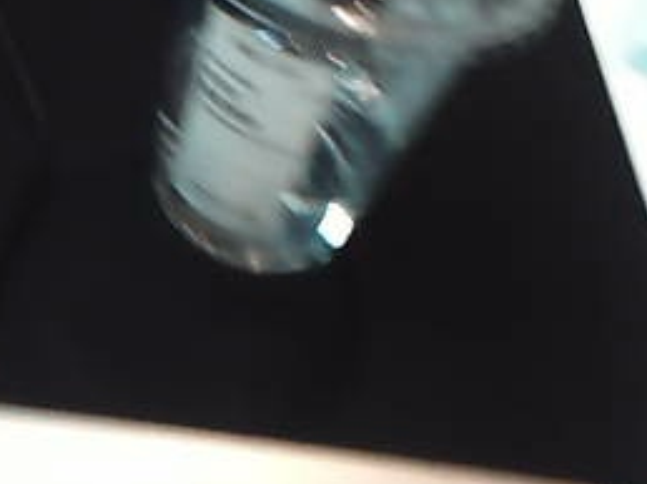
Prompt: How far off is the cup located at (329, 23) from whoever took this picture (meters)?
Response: The camera is 0.228 meters from the cup located at (329, 23).

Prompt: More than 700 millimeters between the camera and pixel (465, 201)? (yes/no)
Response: No

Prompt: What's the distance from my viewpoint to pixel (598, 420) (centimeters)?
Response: 31.6 centimeters or so.

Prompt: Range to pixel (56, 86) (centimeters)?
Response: 33.1 centimeters.

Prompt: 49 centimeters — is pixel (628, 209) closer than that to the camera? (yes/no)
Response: Yes

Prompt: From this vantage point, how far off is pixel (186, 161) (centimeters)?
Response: That's 29.0 centimeters.

